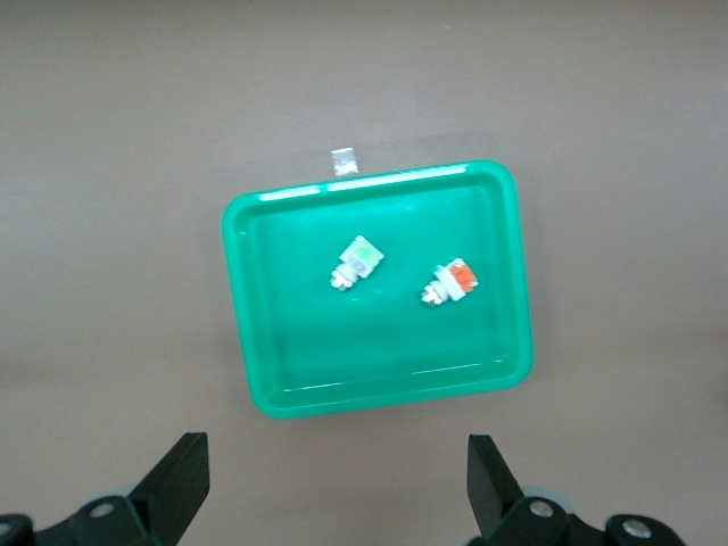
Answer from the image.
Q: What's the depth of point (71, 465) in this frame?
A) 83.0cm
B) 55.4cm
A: B
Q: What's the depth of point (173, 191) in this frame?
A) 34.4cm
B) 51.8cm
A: B
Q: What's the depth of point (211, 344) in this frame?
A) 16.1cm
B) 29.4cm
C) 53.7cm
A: C
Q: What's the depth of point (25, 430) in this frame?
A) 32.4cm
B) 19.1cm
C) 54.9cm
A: C
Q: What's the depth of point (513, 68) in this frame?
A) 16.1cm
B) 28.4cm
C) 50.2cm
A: C
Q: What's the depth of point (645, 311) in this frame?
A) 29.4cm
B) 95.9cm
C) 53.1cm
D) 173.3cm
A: C
